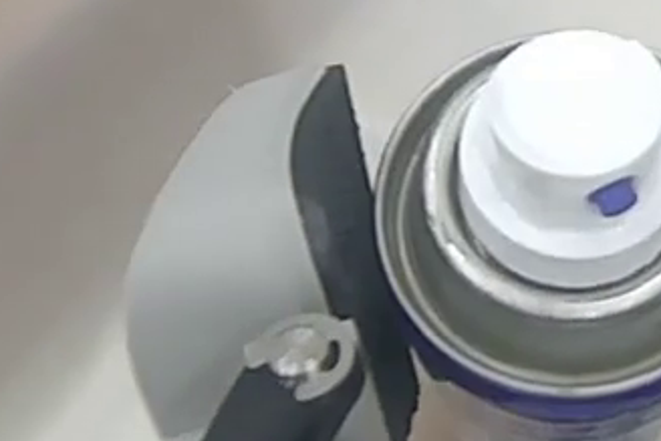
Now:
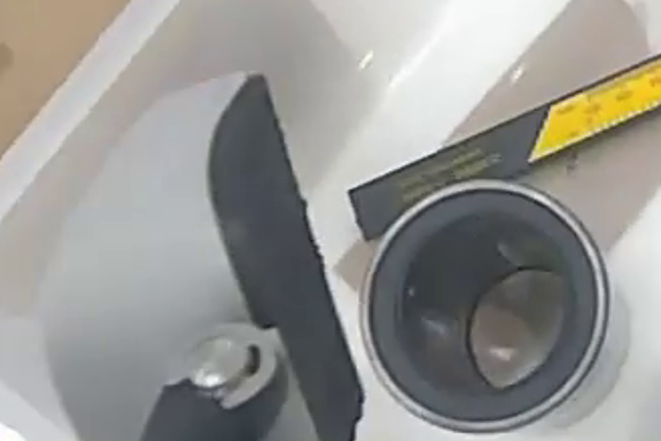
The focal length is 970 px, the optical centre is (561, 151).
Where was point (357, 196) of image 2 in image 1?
out of view
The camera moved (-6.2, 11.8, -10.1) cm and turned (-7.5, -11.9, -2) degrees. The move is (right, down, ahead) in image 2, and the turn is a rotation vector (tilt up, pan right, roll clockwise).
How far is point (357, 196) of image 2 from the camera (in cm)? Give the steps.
In image 1: out of view, so can't triangulate
Estimated depth ≈ 27.1 cm
